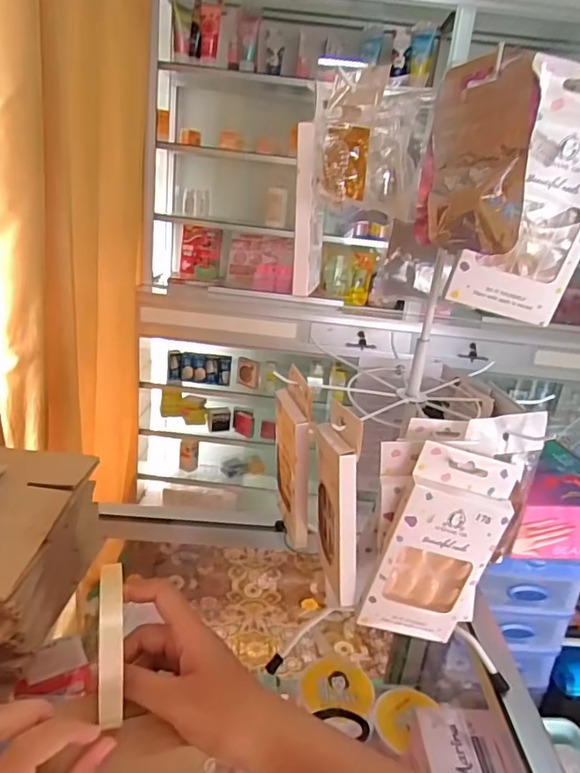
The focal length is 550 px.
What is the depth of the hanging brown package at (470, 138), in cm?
29.6
